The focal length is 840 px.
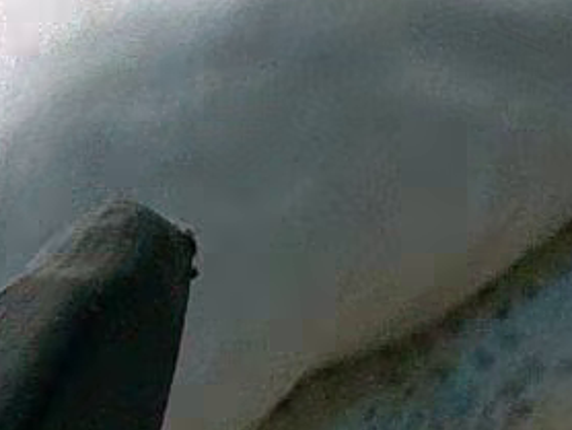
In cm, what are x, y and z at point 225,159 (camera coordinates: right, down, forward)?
(-1.1, -1.1, 16.4)

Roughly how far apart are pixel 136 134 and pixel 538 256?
0.19 meters

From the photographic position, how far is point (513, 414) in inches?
9.83

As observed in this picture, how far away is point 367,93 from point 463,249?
59 mm

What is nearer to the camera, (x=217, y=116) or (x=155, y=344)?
(x=155, y=344)

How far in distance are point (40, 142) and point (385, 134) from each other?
71 mm

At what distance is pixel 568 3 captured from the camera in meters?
0.21

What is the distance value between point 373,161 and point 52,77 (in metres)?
0.07

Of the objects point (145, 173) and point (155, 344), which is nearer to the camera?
point (155, 344)

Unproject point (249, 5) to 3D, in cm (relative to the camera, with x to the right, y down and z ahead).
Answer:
(-0.7, -4.1, 16.7)

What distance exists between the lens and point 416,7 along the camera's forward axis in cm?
18.4

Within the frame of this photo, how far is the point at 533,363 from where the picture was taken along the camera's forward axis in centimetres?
26.3

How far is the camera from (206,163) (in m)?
0.16

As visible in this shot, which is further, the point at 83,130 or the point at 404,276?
the point at 404,276

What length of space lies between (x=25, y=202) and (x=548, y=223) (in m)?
0.15

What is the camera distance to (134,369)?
0.09m

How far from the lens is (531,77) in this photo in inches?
8.03

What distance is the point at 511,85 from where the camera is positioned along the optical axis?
0.20 metres

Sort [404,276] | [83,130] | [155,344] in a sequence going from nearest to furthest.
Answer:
[155,344] → [83,130] → [404,276]

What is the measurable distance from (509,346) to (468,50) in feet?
0.38

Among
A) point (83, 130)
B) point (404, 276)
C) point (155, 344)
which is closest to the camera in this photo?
point (155, 344)

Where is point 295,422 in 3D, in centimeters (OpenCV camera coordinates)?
(0.3, 6.2, 25.5)

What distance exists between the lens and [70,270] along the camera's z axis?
0.08m
